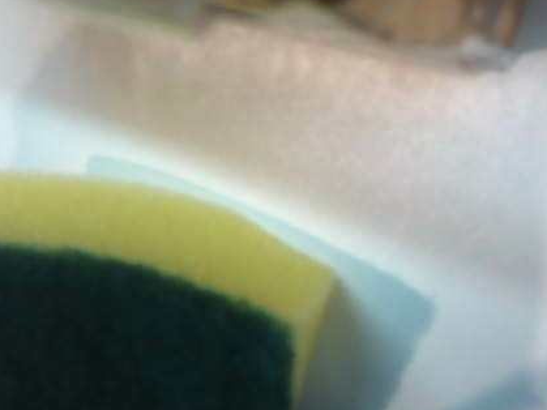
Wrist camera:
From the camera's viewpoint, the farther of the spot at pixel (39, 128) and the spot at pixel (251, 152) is the spot at pixel (39, 128).
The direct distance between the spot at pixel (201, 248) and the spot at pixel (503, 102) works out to 1.8 inches.
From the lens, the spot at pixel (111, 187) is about 4.1 inches away.
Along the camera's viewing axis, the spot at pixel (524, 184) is 2.8 inches out.
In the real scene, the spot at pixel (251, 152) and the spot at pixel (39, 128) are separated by 2.1 inches, point to point.
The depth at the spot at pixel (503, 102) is 2.7 inches.
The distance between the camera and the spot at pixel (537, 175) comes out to 2.7 inches.
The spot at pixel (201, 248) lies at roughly 3.5 inches from the camera.
